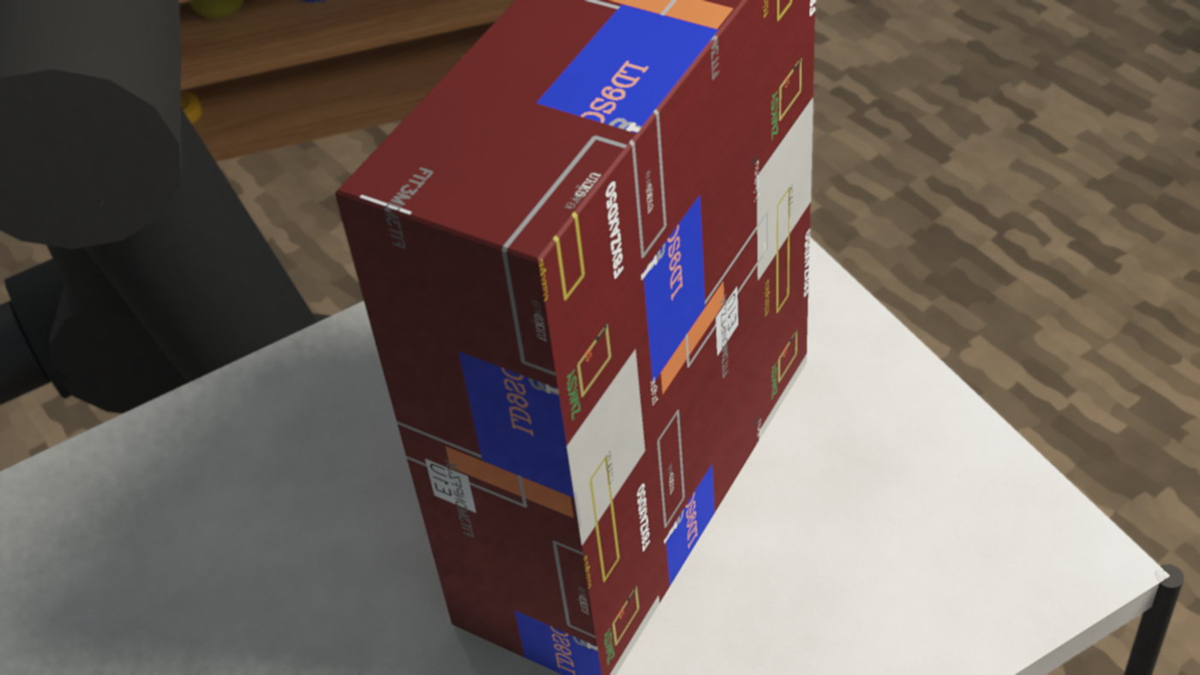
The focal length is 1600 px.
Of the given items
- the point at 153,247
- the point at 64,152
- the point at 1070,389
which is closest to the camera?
the point at 64,152

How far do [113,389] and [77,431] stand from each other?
3.450ft

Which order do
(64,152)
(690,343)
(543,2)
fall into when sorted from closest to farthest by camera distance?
(543,2) → (690,343) → (64,152)

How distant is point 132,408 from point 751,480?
52.6 cm

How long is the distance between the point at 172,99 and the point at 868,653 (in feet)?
1.372

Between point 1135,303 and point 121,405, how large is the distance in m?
1.366

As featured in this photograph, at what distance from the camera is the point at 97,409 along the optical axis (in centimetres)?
197.2

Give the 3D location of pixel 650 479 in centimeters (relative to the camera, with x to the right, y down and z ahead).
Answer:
(1.5, 4.4, 49.2)

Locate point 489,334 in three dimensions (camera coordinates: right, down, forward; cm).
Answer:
(-2.8, -0.1, 40.6)

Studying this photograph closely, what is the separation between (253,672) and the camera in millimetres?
536

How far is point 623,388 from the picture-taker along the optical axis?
0.447 m

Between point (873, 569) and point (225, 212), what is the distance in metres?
0.418

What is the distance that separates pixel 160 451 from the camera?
0.605m

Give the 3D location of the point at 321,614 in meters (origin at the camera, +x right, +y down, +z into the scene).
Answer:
(-0.096, 0.095, 0.549)

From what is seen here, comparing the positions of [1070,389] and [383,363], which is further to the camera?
[1070,389]

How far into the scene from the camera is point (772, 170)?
0.501 metres

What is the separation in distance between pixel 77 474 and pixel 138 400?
0.381 meters

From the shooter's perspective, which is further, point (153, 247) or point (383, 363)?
point (153, 247)

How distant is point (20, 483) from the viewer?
1.968 feet

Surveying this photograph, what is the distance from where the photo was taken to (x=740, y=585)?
0.544m

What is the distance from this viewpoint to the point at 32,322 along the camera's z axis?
3.056ft

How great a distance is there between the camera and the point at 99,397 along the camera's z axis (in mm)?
964
